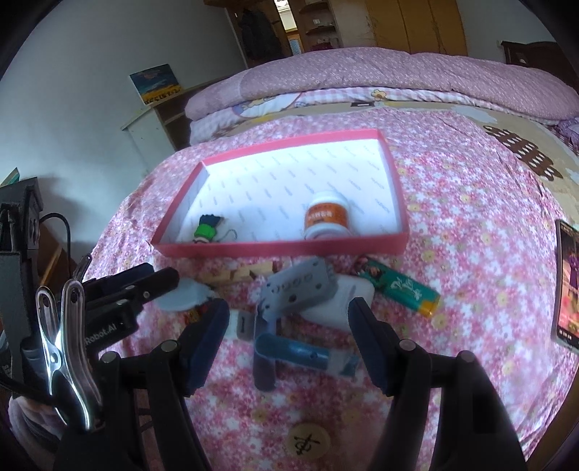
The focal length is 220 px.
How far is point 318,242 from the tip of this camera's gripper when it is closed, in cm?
6.5

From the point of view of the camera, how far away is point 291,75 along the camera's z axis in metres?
0.602

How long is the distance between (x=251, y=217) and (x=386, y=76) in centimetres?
67.1

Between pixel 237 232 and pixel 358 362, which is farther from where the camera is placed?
pixel 237 232

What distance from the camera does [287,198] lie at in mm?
259

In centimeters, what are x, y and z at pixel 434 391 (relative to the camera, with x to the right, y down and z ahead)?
(10.3, 10.6, 10.8)

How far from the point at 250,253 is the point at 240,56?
3662 mm

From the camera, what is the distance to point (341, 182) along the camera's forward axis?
250 millimetres

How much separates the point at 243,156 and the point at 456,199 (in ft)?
0.986

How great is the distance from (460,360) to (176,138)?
161.9cm

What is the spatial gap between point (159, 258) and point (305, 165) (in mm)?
237

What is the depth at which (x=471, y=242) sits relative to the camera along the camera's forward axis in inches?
6.22

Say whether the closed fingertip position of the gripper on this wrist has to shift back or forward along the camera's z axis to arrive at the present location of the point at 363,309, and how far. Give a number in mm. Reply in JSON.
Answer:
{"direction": "back", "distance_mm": 33}

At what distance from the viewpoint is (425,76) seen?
46.7 cm

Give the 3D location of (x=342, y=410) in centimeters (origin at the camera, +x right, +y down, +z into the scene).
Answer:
(3.8, 12.0, 12.4)

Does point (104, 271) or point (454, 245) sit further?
point (104, 271)

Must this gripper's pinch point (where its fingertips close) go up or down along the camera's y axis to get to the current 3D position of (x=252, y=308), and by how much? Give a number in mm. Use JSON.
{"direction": "down", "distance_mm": 21}

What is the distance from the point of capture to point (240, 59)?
2.427 metres

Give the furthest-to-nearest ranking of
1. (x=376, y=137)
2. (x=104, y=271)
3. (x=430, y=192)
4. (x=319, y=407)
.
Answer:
(x=104, y=271), (x=376, y=137), (x=430, y=192), (x=319, y=407)

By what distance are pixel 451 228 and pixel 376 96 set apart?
63.2 cm

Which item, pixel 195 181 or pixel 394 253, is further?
pixel 195 181

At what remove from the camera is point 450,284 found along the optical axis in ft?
0.489

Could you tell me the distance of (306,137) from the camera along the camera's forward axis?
0.284m

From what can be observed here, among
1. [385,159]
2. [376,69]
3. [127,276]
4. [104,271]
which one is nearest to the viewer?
[127,276]

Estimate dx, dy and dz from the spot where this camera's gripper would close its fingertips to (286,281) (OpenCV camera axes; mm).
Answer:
(-4, -5, 51)

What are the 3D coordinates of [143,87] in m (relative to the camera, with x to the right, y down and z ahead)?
(-1.176, -1.260, 1.164)

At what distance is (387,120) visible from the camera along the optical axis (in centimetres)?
39.4
